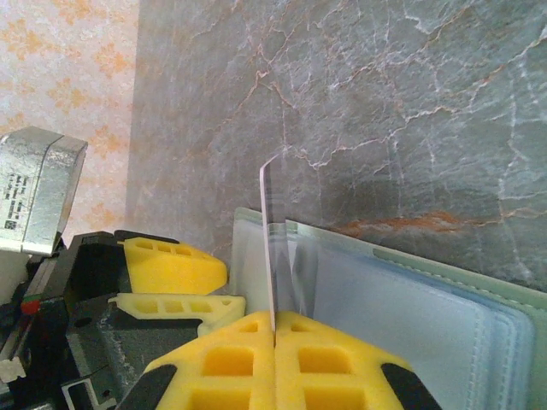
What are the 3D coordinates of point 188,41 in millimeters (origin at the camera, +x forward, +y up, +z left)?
(298, 145, 79)

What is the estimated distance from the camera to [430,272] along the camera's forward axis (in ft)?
0.310

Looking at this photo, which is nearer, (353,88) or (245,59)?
(353,88)

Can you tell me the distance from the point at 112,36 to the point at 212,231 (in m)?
0.504

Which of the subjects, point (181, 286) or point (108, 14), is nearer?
point (181, 286)

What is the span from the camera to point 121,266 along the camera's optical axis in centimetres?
18.7

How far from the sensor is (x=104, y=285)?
7.31 inches

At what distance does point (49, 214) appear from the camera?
123mm

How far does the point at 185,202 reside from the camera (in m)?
0.292

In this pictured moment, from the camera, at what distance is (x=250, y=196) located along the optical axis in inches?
7.41

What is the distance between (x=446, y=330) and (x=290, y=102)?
0.113 metres

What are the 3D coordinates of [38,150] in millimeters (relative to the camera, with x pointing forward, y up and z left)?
(118, 18, 85)

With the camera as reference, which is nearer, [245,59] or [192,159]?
[245,59]

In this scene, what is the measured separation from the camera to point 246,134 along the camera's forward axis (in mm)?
195

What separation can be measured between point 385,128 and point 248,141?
98 mm

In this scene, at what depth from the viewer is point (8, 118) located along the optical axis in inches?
20.49

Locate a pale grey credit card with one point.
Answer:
(270,231)

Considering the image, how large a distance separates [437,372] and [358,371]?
4.3 centimetres
